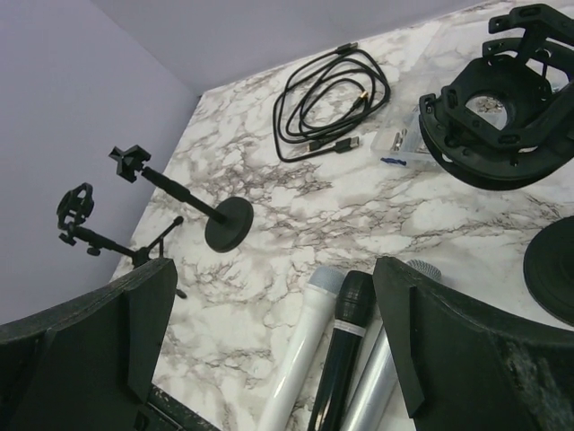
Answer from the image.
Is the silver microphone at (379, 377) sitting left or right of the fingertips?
Right.
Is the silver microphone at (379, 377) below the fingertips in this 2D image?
Yes.
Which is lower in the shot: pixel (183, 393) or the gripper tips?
Pixel (183, 393).
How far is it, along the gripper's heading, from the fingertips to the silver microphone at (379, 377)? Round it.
2 centimeters.
